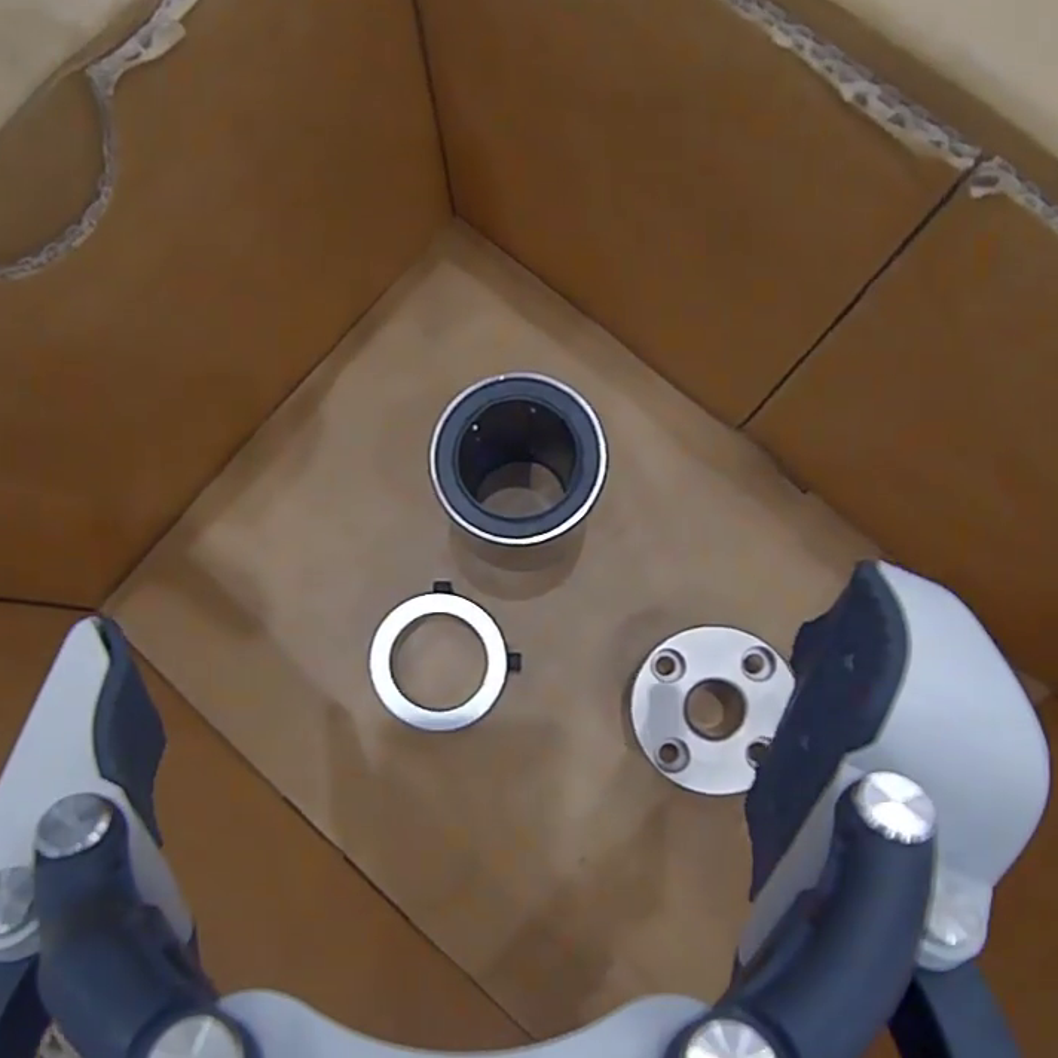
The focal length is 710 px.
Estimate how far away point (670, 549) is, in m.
0.26
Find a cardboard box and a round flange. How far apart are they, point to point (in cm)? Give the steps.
Cardboard box: pixel (49, 228), depth: about 15.5 cm
Round flange: pixel (730, 675), depth: about 23.4 cm
Difference across the image: about 21.1 cm
Depth difference = 23.4 - 15.5 = 7.9 cm
Total distance = sqrt(difference across the image^2 + depth difference^2) = sqrt(21.1^2 + 7.9^2) = 22.5 cm
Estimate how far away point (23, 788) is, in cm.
8.8
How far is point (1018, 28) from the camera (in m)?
0.11
